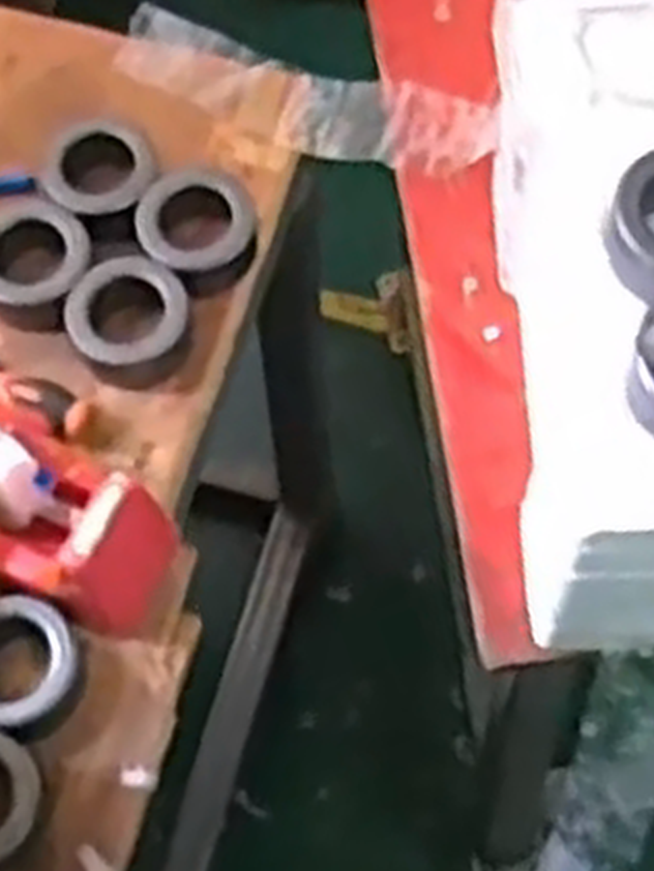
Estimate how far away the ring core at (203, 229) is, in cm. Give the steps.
Opposite edges: (134, 225), (258, 225)
True span ≈ 7.4 cm
Span in the image = 258 - 134 = 124 px
Focal length ≈ 1580 px
Distance from the camera = focal length * true span / span in the image = 1580 * 7.4 / 124 = 94.3 cm
